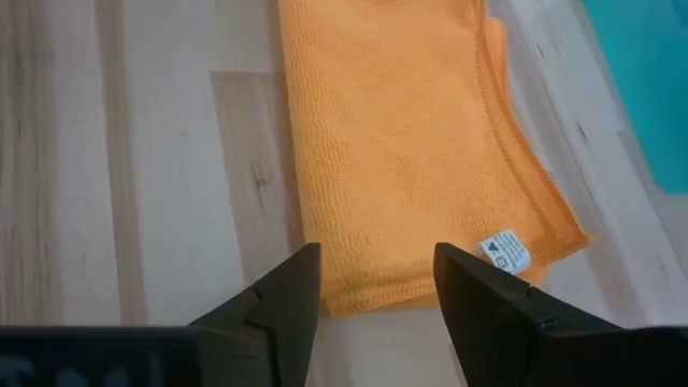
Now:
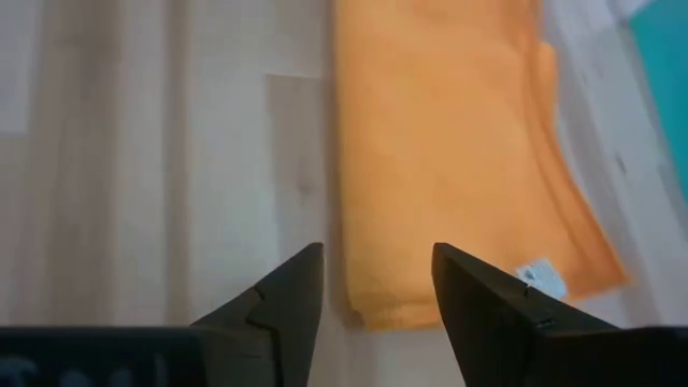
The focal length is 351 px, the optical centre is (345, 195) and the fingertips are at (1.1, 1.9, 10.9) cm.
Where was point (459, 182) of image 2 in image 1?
[418, 161]
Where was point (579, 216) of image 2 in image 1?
[543, 188]
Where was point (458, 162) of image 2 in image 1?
[416, 143]
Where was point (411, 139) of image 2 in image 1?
[365, 124]
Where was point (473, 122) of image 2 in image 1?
[429, 101]
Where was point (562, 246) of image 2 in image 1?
[525, 216]
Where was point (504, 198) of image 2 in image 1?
[465, 173]
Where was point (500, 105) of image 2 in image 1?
[455, 83]
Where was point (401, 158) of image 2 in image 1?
[357, 144]
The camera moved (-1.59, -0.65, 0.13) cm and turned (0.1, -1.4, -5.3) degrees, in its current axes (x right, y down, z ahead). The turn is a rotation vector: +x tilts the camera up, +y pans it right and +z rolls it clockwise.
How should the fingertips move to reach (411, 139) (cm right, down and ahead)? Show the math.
Match in image 1: (365, 124)
Lens distortion: small
Without the rotation = (365, 124) rotated by (-0.1, 1.4, 5.3) degrees = (380, 127)
Parallax in x = 380 − 411 = -31 px
Pixels from centre = 380 − 345 = 35 px
Depth = (focal length × move right − pixels from centre × move ahead) ÷ parallax = (351 × (-1.59) − 35 × 0.13) ÷ (-31) = (-558.09 − 4.55) ÷ (-31) = -562.64 ÷ (-31) = 18.1 cm
Right of the camera = (x − centre x) × depth ÷ focal length = (411 − 345) × 18.1 ÷ 351 = 3.4 cm
Down from the camera = (y − centre y) × depth ÷ focal length = (139 − 195) × 18.1 ÷ 351 = -2.9 cm
From the fingertips = (right, down, depth) − fingertips = (3.4, -2.9, 18.1) − (1.1, 1.9, 10.9) = (2.3, -4.8, 7.2) cm
Is that point where the fingertips would close? no
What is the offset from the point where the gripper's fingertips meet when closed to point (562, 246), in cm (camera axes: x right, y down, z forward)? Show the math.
Match in image 1: (525, 216)
Lens distortion: small
Without the rotation = (525, 216) rotated by (-0.1, 1.4, 5.3) degrees = (533, 234)
Parallax in x = 533 − 562 = -29 px
Pixels from centre = 533 − 345 = 188 px
Depth = (focal length × move right − pixels from centre × move ahead) ÷ parallax = (351 × (-1.59) − 188 × 0.13) ÷ (-29) = (-558.09 − 24.44) ÷ (-29) = -582.53 ÷ (-29) = 20.1 cm
Right of the camera ≈ 12.6 cm
Down from the camera ≈ 3.0 cm
From the fingertips = (right, down, depth) − fingertips = (12.6, 3.0, 20.1) − (1.1, 1.9, 10.9) = (11.5, 1.1, 9.2) cm
Is that point where the fingertips would close? no
